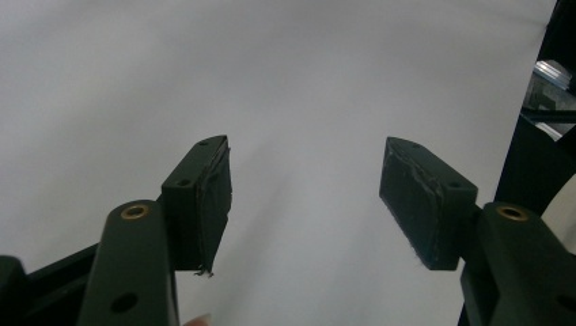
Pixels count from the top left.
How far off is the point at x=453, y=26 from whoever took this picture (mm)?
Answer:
284 mm.
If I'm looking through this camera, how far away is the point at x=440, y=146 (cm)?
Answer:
21.9 cm.
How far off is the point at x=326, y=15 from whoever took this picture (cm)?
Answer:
24.8 cm.
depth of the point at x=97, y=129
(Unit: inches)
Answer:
6.5 in.
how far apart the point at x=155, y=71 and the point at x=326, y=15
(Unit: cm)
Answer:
14.7 cm.
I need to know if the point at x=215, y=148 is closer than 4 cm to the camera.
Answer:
Nope.
